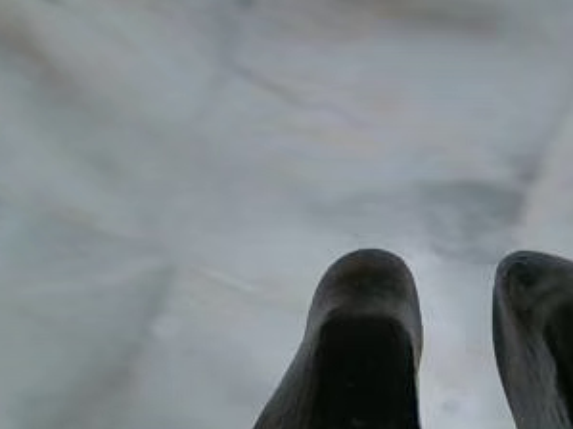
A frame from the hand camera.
what depth is the surface at [269, 428] at
Round it. Tell me briefly.
Answer: Estimated at 0.07 meters.
what depth is the surface at [311, 77] at
Round it. Tell me briefly.
Answer: Estimated at 0.83 meters.
what depth is the surface at [297, 69] at
Round it. Tell me briefly.
Answer: Estimated at 0.84 meters.
what depth is the surface at [190, 8] at
Round it. Tell me briefly.
Answer: Estimated at 0.86 meters.
what depth is the surface at [230, 22] at
Round it. Tell me briefly.
Answer: Estimated at 0.85 meters.
what depth is the surface at [499, 62] at
Round it. Tell me briefly.
Answer: Estimated at 0.83 meters.
What distance separates the surface at [146, 165] from the camera? Round it. Tell me briefly.
Answer: 0.79 meters from the camera.
